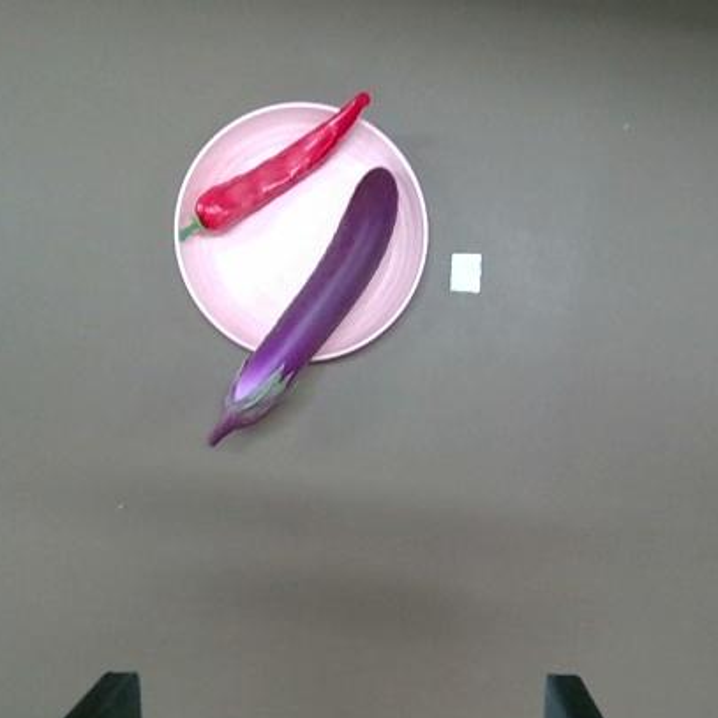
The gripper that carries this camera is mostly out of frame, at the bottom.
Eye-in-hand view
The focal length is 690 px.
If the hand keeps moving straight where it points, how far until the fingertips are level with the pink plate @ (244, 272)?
407 millimetres

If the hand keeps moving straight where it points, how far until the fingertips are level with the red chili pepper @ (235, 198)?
383 millimetres

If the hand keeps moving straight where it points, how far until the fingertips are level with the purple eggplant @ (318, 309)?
354 millimetres

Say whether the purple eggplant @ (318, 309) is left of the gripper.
Yes

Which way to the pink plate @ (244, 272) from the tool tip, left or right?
Left

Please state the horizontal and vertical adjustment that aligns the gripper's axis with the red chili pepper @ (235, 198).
Left 109 millimetres, up 210 millimetres

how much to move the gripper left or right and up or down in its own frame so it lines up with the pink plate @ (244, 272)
Left 108 millimetres, up 156 millimetres

